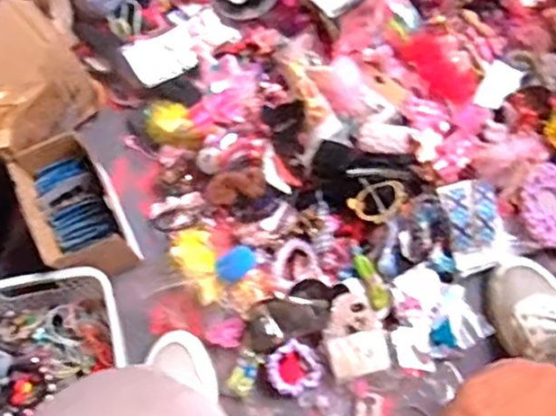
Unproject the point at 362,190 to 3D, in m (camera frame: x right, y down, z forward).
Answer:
(0.101, -0.022, 0.777)

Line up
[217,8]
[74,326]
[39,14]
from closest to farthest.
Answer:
[39,14] < [74,326] < [217,8]

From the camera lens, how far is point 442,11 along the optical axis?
34.51 inches

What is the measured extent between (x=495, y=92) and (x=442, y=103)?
82 millimetres

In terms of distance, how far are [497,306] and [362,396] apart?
19.1 centimetres

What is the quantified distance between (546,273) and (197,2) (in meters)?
0.57

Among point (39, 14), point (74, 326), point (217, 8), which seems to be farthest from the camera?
point (217, 8)

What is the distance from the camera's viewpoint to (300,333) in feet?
2.49

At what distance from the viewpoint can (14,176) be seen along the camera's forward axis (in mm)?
737

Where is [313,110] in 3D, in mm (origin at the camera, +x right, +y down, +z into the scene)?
(42, -115, 765)

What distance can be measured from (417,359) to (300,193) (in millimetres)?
243

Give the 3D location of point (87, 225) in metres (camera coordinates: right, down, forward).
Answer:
(-0.227, 0.020, 0.774)

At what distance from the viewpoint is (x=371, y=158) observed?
0.78 m

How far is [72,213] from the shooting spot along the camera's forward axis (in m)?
0.77

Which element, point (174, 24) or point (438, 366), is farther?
point (174, 24)

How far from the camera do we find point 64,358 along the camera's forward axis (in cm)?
74.1

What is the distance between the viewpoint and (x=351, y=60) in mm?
783

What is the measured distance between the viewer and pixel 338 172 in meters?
0.78

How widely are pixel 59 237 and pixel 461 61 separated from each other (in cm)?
53.6

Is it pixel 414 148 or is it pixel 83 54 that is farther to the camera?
pixel 83 54

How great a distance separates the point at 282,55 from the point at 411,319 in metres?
0.38

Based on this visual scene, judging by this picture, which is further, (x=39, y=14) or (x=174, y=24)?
(x=174, y=24)

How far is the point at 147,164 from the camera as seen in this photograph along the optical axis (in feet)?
2.83
